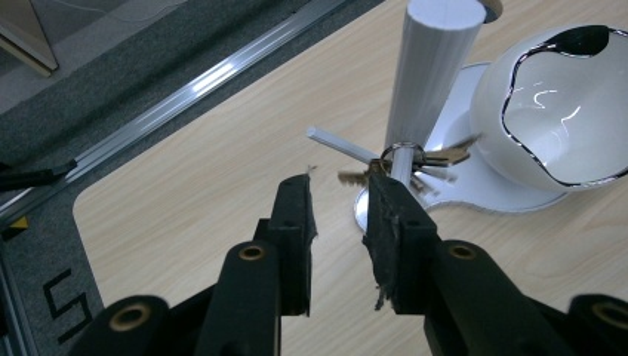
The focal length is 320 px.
Comparing how far the bowl at pixel (556, 111) and the post at pixel (433, 73) are from the camera, the farther is the bowl.
Weighing the thin side peg at pixel (341, 143) against pixel (302, 57) for camera distance, the nearer is the thin side peg at pixel (341, 143).
From the post at pixel (433, 73) to the thin side peg at pixel (341, 143) it is 9.1 cm.
Relative to the camera, pixel (242, 328) sits at a depth of 5.2 cm.
Looking through the camera, pixel (218, 168) is about 37.4 cm away.
Measured point to point, the bowl at pixel (556, 111) and pixel (193, 239) are 39.4 cm apart.
Looking at pixel (193, 239) and pixel (376, 312), the camera sits closer to pixel (376, 312).
